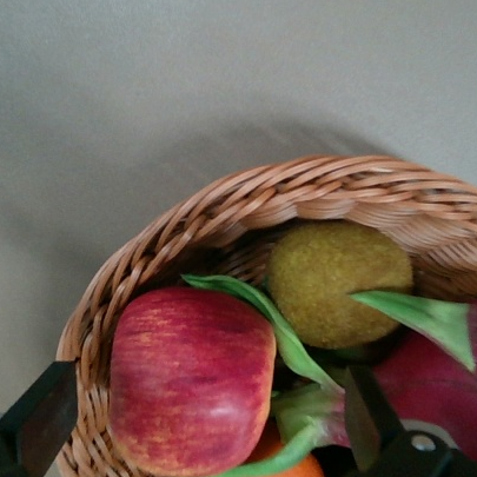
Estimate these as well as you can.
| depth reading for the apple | 15.7 centimeters |
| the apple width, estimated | 5.9 centimeters |
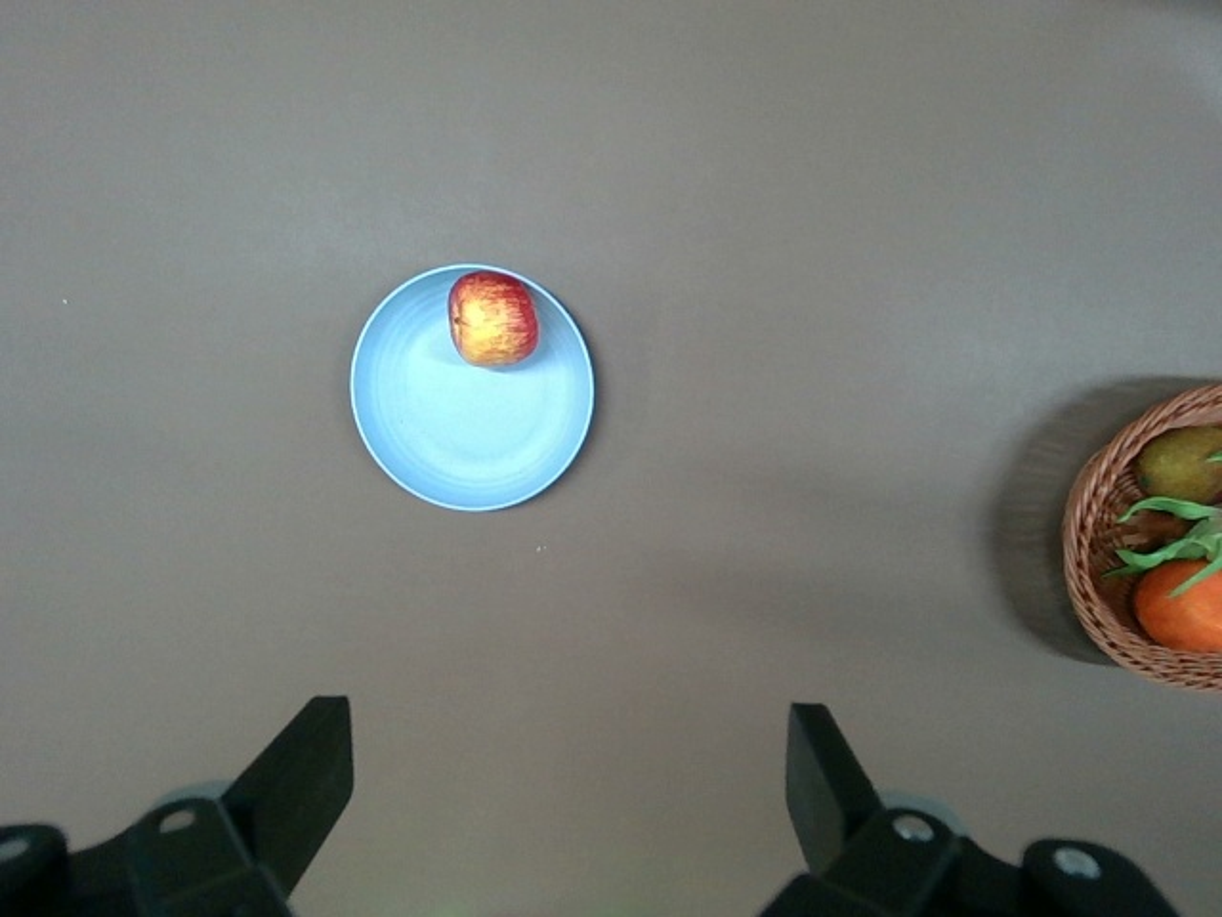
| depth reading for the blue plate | 62.5 centimeters |
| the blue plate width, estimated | 20.1 centimeters |
